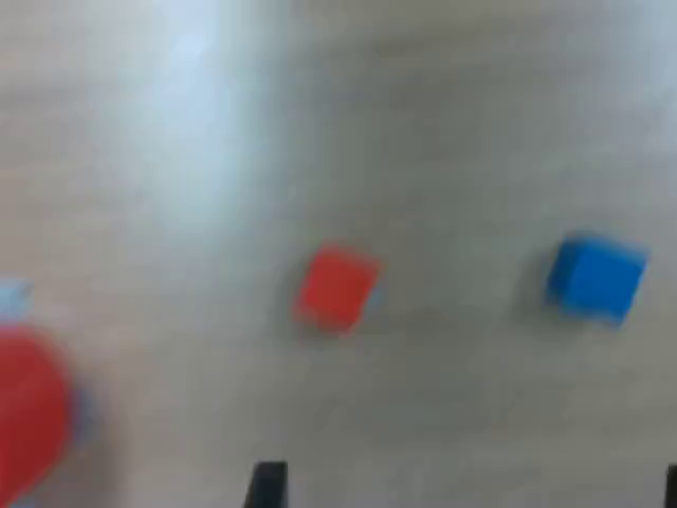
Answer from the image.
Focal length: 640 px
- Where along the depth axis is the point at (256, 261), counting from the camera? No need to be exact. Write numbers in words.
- two hundred eighty millimetres
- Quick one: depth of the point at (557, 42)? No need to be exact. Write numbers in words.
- two hundred seventy-one millimetres
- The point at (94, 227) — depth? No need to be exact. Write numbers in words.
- two hundred eighty-three millimetres
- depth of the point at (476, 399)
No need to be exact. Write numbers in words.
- two hundred seventy-eight millimetres
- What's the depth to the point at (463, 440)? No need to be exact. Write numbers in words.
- two hundred seventy-eight millimetres
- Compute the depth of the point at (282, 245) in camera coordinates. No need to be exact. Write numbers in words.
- two hundred seventy-nine millimetres
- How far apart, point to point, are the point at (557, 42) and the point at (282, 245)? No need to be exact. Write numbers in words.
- one hundred forty-three millimetres
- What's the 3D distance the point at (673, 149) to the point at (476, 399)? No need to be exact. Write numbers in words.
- one hundred thirty-two millimetres
